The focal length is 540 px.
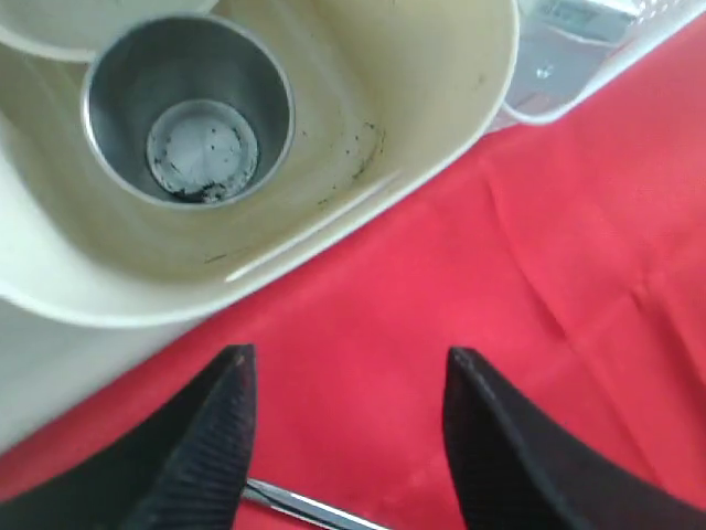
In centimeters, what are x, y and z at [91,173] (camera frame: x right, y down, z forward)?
(-12.8, -3.3, 27.0)

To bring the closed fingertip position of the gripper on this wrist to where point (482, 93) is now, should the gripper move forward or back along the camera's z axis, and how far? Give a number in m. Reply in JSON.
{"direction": "forward", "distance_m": 0.063}

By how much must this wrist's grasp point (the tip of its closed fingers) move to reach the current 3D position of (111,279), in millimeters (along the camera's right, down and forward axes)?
(-93, -17, 89)

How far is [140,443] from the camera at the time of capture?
77 millimetres

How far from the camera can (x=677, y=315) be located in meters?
0.340

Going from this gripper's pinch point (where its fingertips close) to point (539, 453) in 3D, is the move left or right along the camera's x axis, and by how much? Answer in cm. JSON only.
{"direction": "right", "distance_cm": 2.5}

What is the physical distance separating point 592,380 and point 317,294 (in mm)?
176

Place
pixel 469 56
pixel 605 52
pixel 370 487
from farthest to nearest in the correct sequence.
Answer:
pixel 370 487 → pixel 605 52 → pixel 469 56

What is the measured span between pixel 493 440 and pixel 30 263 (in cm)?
13.7

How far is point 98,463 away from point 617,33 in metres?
0.223

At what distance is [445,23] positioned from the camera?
20.4 centimetres

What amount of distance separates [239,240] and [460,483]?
0.198 m

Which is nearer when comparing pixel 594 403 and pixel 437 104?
pixel 437 104

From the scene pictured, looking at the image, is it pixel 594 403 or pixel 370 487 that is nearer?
pixel 370 487

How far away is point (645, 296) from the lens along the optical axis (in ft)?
1.101

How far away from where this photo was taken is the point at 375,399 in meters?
0.293

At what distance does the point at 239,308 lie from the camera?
26.7 cm

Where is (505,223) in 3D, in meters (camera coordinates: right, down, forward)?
(0.089, -0.010, 0.313)

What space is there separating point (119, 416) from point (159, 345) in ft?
0.123

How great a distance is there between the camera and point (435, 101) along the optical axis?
0.724 ft

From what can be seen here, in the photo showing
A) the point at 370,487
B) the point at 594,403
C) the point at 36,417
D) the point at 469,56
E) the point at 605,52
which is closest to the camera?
the point at 469,56

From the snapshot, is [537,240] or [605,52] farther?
[537,240]

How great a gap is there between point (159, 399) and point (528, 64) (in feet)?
0.722

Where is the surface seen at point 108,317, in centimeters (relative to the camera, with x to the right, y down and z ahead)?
(-6.1, 2.0, 13.9)

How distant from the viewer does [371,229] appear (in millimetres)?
286

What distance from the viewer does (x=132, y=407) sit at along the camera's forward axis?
0.827 feet

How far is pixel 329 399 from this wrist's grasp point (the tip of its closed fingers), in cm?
17.5
